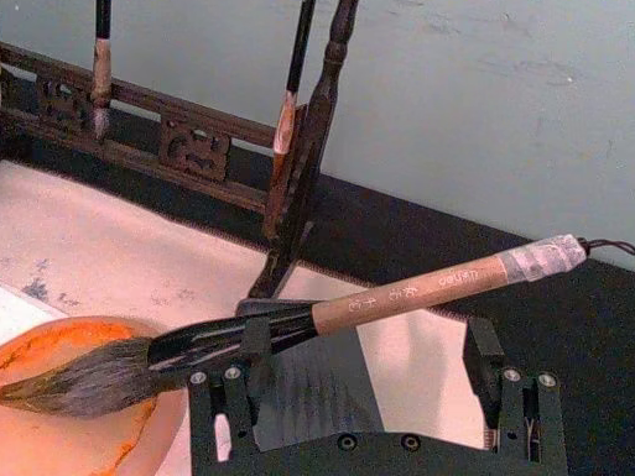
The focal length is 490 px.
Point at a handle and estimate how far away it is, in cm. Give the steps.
Position in the image: (542, 259)
Edges: (315, 321), (583, 247)
Size in pixels = √((583 - 315)² + (321 - 247)²) = 278 px
Actual size ≈ 11.3 cm
Distance = focal length · actual size / size in pixels = 490 · 11.3 / 278 = 19.9 cm
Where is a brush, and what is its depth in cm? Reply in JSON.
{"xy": [128, 371], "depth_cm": 20.2}
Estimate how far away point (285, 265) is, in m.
0.32
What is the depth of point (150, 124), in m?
0.50
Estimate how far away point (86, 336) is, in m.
0.24
